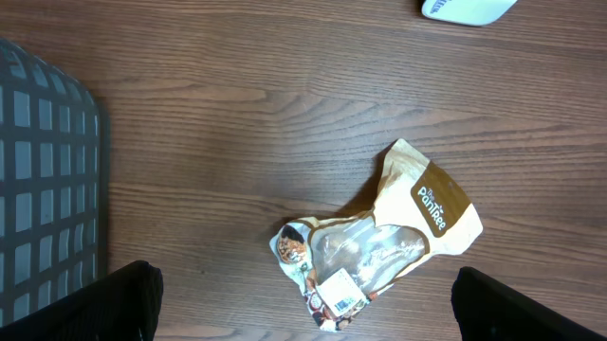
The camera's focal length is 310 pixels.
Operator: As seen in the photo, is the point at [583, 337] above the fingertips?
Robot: No.
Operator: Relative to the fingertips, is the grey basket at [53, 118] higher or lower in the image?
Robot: Higher.
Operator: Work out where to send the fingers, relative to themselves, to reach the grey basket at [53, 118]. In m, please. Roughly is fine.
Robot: Left 0.20 m, up 0.00 m, forward 0.16 m.
